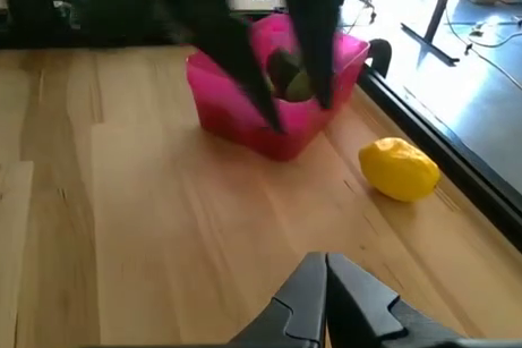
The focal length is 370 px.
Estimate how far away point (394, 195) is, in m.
0.32
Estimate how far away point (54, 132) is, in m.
0.34
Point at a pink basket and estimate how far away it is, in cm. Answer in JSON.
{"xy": [229, 117], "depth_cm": 34.1}
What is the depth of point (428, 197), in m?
0.34
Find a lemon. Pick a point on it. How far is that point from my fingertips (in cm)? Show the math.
Where the fingertips would meet: at (331, 268), depth ≈ 10.9 cm
Lemon: at (400, 170), depth ≈ 30.5 cm
Forward = object depth − fingertip depth = 30.5 − 10.9 = 19.6 cm
Right of the fingertips ≈ 7.6 cm
Down from the fingertips ≈ -4.7 cm
Straight-line distance = √(forward² + right² + down²) = √(19.6² + 7.6² + (-4.7)²) = 21.5 cm
